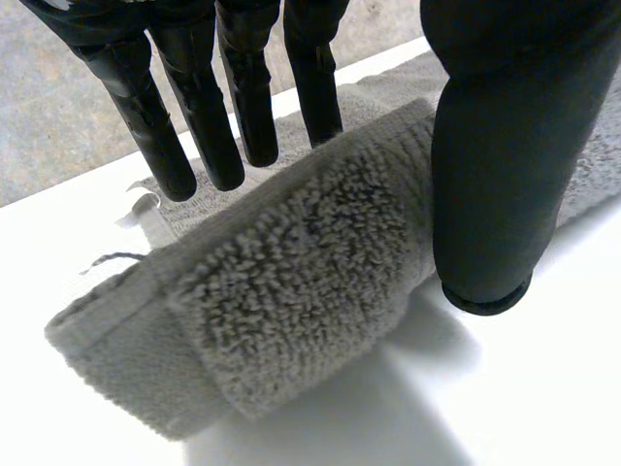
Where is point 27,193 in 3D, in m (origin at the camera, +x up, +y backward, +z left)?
(0.066, -0.586, 0.440)

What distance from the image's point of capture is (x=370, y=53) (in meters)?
0.711

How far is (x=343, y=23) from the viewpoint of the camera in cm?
67.3

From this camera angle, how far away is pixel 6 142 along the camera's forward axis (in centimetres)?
55.2

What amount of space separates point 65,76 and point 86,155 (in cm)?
11.7

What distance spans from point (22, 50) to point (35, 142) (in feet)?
0.406

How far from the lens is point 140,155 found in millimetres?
596

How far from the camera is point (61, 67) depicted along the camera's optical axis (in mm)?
543

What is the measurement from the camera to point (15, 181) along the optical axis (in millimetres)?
574

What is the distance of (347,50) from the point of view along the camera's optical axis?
0.694 meters

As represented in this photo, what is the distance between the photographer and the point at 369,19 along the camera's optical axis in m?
0.687

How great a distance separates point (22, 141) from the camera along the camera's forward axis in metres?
0.559

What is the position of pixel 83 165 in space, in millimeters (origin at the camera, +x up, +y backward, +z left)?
(112, -601, 362)

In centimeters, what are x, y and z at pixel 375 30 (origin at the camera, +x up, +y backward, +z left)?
(38.0, -70.0, -11.8)

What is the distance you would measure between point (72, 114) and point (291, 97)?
33.6 centimetres
